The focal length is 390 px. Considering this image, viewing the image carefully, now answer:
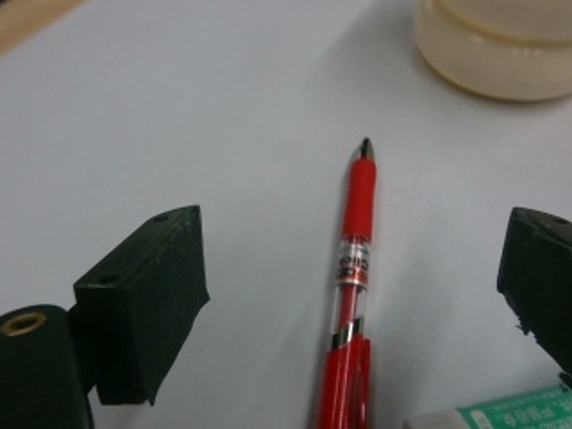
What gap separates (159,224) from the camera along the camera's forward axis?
91mm

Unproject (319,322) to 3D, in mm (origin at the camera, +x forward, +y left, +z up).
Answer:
(137, -12, -38)

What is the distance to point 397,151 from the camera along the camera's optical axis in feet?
0.582

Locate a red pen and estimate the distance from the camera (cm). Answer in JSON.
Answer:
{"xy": [354, 260], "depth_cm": 13.9}

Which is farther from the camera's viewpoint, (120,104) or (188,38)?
(188,38)

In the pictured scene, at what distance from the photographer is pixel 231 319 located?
0.141 metres

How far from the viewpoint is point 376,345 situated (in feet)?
0.428

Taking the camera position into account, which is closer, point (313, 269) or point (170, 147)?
point (313, 269)

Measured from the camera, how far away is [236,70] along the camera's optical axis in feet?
0.721

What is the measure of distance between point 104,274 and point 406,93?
176mm

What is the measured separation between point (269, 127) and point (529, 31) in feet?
0.397

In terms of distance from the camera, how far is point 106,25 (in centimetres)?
25.6

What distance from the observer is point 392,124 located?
0.187 m

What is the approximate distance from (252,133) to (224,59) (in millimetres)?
63

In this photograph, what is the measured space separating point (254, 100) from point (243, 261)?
0.304 ft

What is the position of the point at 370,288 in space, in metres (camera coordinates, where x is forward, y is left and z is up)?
(0.142, -0.032, -0.028)

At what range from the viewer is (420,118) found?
0.187 m

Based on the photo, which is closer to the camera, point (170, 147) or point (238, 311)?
point (238, 311)
